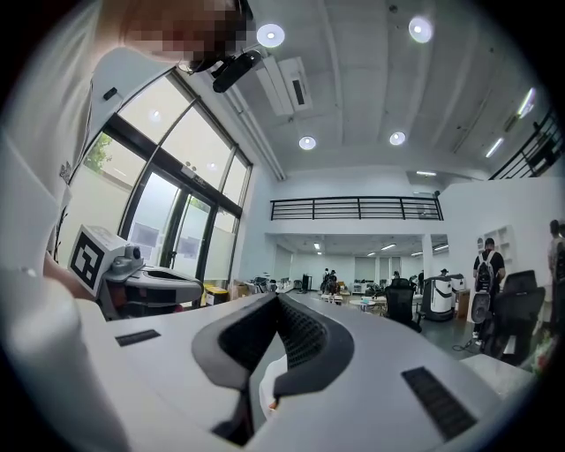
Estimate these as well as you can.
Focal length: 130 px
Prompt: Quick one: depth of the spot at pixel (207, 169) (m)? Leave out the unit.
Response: 2.72

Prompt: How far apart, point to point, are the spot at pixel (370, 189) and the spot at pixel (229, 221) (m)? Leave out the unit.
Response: 4.68

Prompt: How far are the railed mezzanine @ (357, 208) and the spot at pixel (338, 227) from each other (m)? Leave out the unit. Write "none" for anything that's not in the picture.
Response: 0.99

